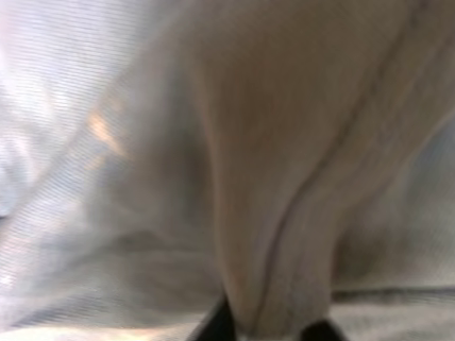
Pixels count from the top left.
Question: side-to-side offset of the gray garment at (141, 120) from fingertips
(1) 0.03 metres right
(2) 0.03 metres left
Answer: (2) 0.03 metres left

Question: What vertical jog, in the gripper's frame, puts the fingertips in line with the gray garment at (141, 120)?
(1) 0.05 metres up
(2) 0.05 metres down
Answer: (1) 0.05 metres up

